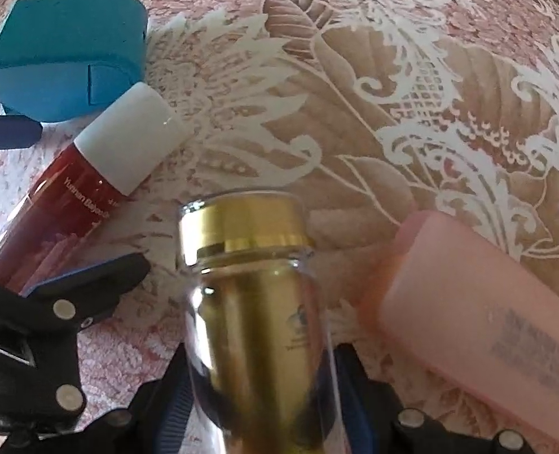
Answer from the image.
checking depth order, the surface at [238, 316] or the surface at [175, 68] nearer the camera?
surface at [238, 316]
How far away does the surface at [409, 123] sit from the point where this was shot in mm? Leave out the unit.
134
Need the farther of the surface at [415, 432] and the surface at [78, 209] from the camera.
surface at [78, 209]
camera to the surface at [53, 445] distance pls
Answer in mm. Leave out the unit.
58
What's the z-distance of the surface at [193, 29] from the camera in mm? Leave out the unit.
154
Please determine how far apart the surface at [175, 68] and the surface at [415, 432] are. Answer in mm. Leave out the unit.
167
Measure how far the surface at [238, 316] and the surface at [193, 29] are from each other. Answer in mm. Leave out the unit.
146
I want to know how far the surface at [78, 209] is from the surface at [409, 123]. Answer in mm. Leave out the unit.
130
